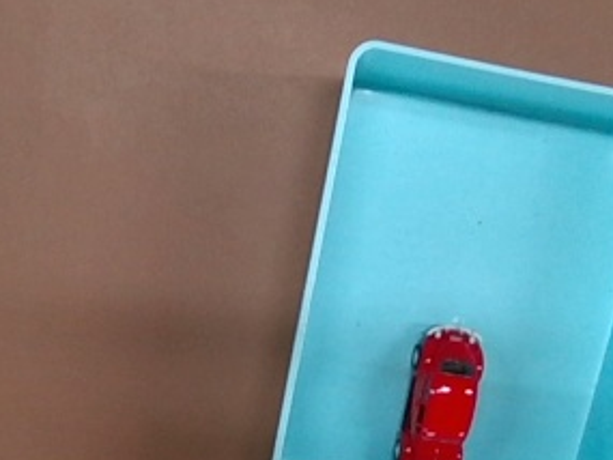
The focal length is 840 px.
**Question:** What is the distance between the camera and the red beetle toy at (439, 403)? Use a full sentence.
**Answer:** The distance between the camera and the red beetle toy at (439, 403) comes out to 55.3 cm.

**Question:** How far does point (609, 364) lie from the point of view of this shot? Use a full sentence.
**Answer:** From where the picture was taken, point (609, 364) is about 59.1 cm away.

**Question:** What is the Euclidean distance between the red beetle toy at (439, 403) and point (259, 383)? Use a full sentence.
**Answer:** distance from the red beetle toy at (439, 403) to point (259, 383) is roughly 12.7 cm

**Question:** How far is it from point (132, 125) over to point (497, 256)? Tell me briefly.
**Answer:** The distance from point (132, 125) to point (497, 256) is 26.6 cm.

**Question:** What is the direct line distance between point (480, 46) and point (269, 415)? Use a full sentence.
**Answer:** The direct distance between point (480, 46) and point (269, 415) works out to 29.0 cm.

**Question:** What's the range from the camera to point (132, 125)? Tell me briefly.
**Answer:** The depth of point (132, 125) is 56.4 cm.

